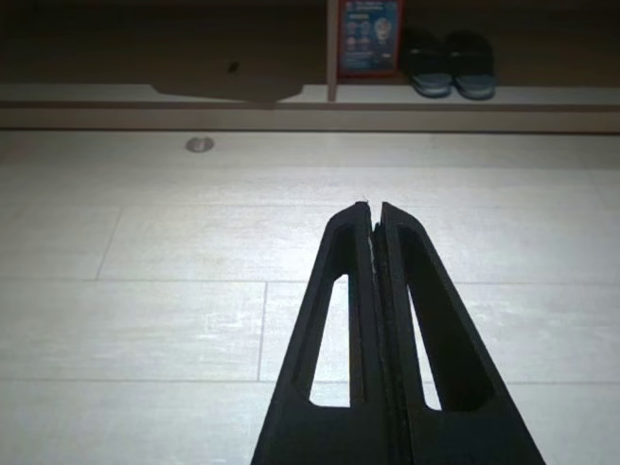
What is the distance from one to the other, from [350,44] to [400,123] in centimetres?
19.9

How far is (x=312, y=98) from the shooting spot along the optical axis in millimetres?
1307

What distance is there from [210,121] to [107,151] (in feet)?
0.732

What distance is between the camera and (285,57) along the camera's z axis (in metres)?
1.445

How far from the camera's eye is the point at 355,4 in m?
1.270

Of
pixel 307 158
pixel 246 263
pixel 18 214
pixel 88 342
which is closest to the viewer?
pixel 88 342

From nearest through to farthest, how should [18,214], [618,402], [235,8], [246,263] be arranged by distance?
[618,402] < [246,263] < [18,214] < [235,8]

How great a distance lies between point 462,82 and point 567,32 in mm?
421

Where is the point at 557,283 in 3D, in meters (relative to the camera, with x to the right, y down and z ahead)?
(0.412, 0.084, 1.013)

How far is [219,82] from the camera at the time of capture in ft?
4.457

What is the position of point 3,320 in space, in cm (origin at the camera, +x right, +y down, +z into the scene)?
(-47.6, 13.7, 95.5)

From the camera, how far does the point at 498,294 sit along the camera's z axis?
0.994 meters

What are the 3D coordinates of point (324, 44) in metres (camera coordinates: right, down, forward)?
(0.035, -0.449, 1.483)

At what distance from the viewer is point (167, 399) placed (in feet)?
2.788

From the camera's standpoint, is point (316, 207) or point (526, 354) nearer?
point (526, 354)

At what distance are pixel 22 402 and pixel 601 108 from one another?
4.004 feet

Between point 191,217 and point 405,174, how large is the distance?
1.410 feet

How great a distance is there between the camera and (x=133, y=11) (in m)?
1.627

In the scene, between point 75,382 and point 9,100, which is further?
point 9,100

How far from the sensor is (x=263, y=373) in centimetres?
87.9

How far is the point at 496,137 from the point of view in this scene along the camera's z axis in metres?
1.335

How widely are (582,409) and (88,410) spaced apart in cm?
68.0

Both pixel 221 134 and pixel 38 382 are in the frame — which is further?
pixel 221 134
